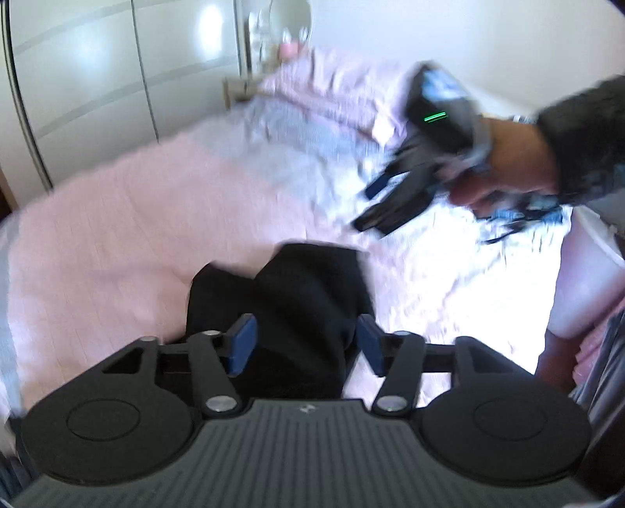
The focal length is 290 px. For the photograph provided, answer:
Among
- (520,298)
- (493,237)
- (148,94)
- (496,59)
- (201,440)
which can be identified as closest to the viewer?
(201,440)

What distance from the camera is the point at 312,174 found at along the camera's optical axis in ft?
2.380

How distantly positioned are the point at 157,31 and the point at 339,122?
5.699 ft

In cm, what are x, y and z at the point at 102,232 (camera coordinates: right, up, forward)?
(-49.2, 4.5, 57.3)

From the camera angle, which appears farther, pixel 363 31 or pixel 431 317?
pixel 363 31

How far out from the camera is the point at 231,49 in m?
1.885

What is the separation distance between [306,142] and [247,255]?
498mm

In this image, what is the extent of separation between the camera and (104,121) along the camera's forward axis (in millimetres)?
1606

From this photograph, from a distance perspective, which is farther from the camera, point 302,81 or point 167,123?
point 167,123

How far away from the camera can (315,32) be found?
1393 millimetres

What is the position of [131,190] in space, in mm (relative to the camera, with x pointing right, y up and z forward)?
(-506, 175, 715)

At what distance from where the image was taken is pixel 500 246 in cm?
48.9

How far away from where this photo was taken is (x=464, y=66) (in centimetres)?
94.3

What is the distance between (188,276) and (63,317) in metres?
0.268

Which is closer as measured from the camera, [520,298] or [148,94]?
[520,298]

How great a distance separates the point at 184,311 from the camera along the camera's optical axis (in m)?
0.430

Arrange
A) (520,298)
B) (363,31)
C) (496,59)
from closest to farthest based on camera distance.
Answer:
(520,298)
(496,59)
(363,31)

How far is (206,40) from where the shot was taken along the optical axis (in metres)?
1.725

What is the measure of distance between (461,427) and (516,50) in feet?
4.462

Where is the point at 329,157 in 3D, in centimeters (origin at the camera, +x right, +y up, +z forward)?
(5.8, 26.2, 78.4)

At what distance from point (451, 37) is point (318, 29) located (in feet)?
2.701

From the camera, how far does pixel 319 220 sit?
601 mm

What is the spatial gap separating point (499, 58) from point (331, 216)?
1.058 meters
